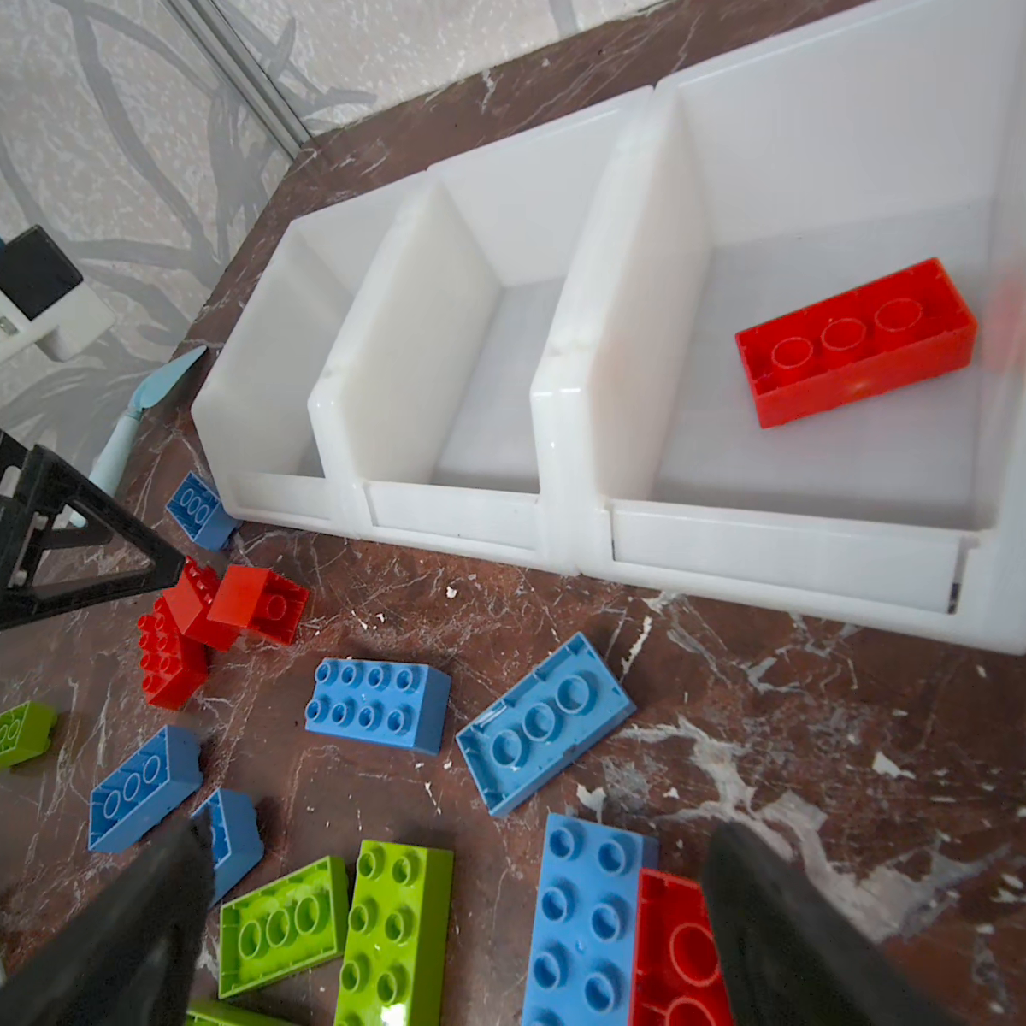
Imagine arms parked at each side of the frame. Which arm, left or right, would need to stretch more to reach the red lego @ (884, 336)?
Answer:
Left
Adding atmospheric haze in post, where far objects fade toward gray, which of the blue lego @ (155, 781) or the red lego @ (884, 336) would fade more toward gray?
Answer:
The blue lego
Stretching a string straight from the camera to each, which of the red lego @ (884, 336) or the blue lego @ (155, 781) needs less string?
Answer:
The red lego
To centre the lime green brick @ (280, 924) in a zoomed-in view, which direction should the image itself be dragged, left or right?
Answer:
Right
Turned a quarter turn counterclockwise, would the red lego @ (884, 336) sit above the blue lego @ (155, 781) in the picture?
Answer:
Yes
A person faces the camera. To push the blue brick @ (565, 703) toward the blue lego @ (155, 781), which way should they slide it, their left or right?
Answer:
Right
